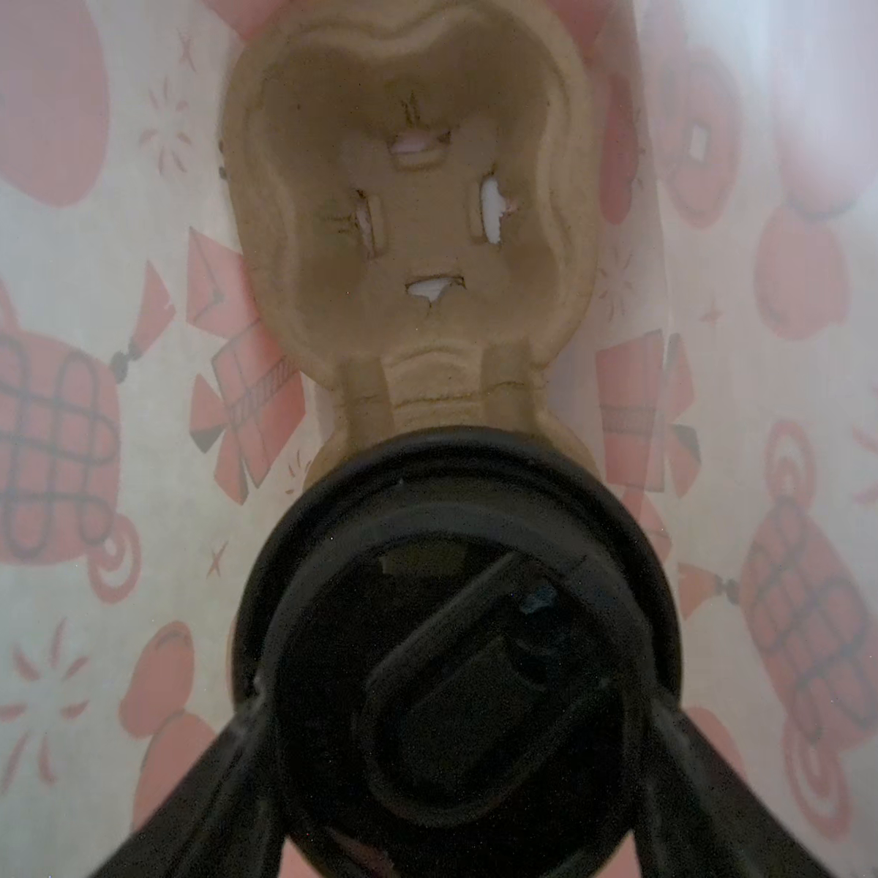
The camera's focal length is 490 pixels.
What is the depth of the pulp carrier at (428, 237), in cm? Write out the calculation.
Real size ≈ 10.7 cm
Opposite edges: (241, 246), (599, 229)
Size in pixels = √((599 − 241)² + (246 − 229)²) = 358 px
Distance from the camera = focal length × real size ÷ size in pixels = 490 × 10.7 ÷ 358 = 14.6 cm
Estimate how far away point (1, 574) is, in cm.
7.5
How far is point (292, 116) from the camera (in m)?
0.143
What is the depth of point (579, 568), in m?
0.078
